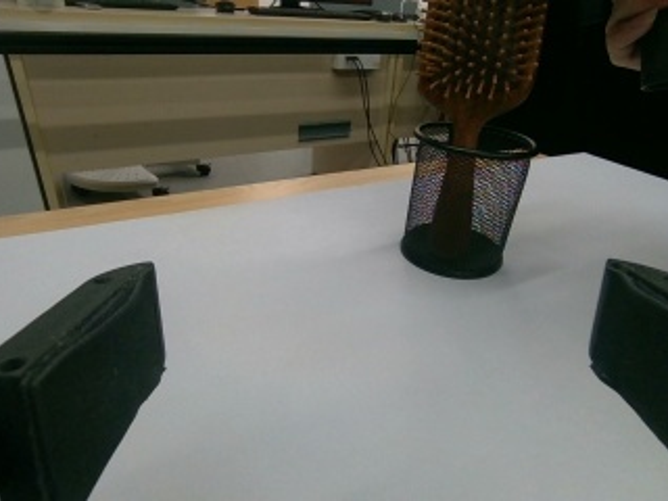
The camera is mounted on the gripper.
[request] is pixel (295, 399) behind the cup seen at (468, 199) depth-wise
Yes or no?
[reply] No.
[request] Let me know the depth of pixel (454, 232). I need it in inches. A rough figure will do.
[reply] About 13 inches.
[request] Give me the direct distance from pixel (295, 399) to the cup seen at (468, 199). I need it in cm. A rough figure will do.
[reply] About 18 centimetres.
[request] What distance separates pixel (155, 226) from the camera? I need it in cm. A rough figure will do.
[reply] About 39 centimetres.
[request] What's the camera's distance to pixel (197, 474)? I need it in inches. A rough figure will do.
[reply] About 7 inches.
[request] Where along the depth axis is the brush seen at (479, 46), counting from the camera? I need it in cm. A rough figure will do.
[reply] About 30 centimetres.
